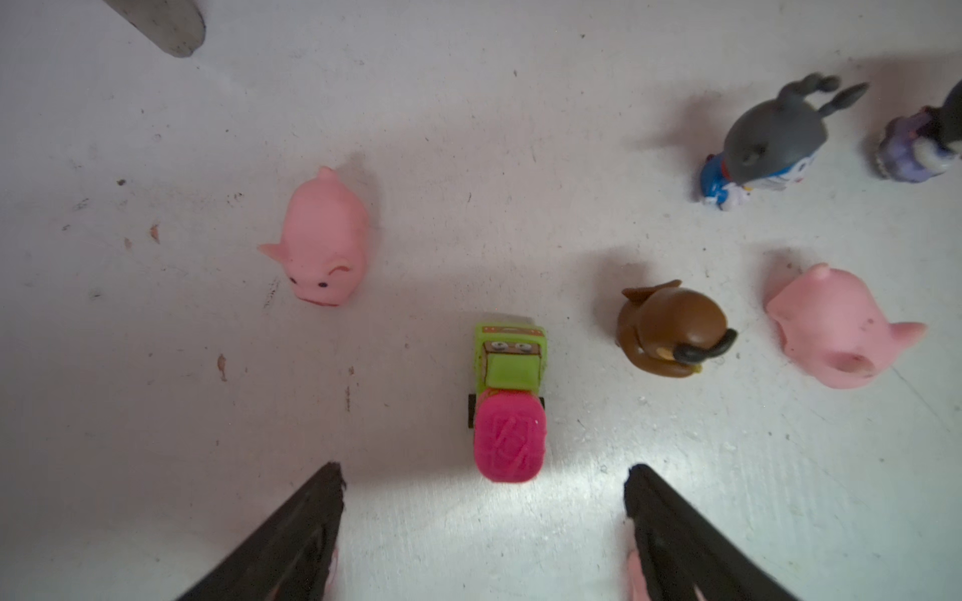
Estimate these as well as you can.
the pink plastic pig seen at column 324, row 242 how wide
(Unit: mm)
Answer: Approximately 38 mm
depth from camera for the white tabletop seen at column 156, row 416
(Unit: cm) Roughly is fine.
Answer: Approximately 14 cm
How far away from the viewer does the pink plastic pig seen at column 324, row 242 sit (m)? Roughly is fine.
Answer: Approximately 0.13 m
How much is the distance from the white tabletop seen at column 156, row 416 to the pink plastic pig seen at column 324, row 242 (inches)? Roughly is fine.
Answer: Approximately 4 in
